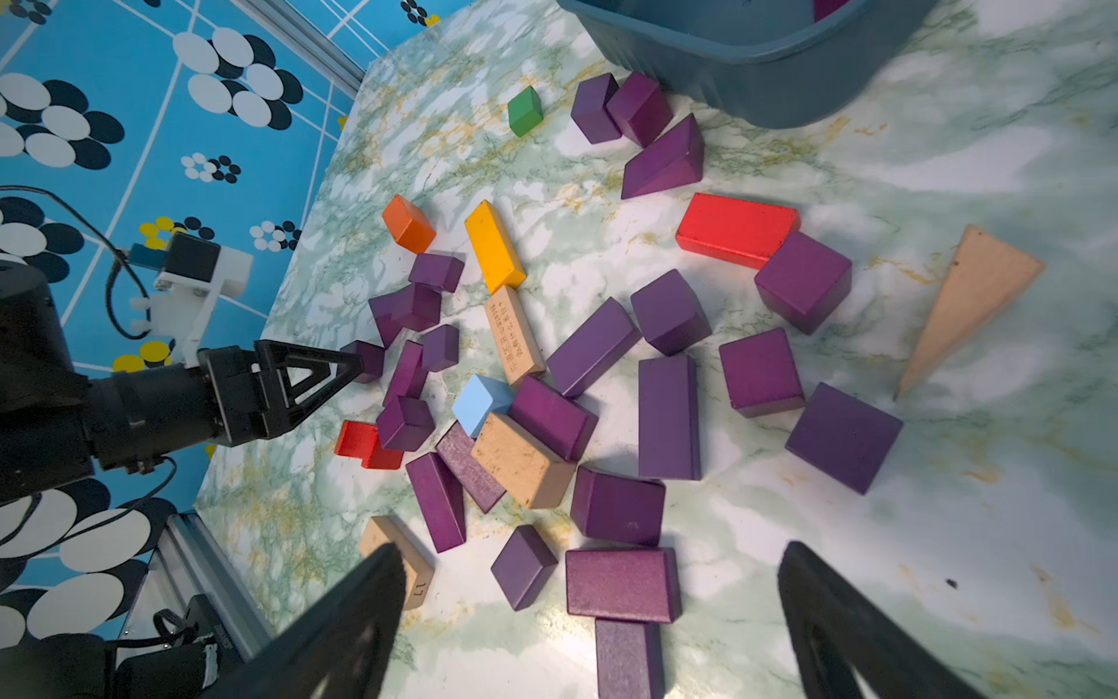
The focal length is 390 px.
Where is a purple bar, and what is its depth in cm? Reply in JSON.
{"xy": [623, 583], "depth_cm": 19.0}
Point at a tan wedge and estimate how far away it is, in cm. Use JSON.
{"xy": [967, 296], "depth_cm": 14.3}
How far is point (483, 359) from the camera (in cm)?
30.6
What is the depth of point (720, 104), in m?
0.236
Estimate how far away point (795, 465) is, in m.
0.181
